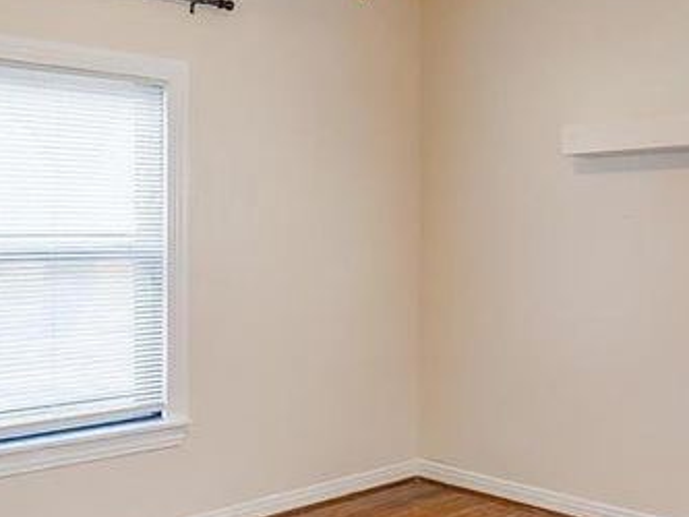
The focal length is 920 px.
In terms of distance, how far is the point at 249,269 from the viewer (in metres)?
4.45

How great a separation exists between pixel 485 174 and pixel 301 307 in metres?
1.22

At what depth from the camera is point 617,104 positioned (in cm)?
434

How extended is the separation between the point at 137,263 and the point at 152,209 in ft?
0.82

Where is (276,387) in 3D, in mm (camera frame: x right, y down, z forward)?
(-338, 637, 4580)

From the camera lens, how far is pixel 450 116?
16.7 feet

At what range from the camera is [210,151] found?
4.27 metres

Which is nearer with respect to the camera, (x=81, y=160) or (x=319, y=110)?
(x=81, y=160)

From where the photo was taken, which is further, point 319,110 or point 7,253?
point 319,110

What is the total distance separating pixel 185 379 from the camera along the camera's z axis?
4.19 meters

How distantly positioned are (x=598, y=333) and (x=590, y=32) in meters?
1.46

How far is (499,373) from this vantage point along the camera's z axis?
4882mm

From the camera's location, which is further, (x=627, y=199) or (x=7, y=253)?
(x=627, y=199)

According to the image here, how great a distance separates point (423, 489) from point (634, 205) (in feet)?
6.33

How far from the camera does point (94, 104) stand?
3879mm

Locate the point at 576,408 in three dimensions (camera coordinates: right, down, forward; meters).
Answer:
(1.13, 0.73, 4.53)

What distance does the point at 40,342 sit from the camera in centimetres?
375

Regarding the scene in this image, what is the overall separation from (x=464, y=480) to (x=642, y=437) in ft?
3.73

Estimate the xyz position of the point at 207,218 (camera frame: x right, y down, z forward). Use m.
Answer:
(-0.63, -0.19, 4.27)

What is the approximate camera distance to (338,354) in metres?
4.86

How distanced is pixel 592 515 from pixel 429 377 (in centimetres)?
121
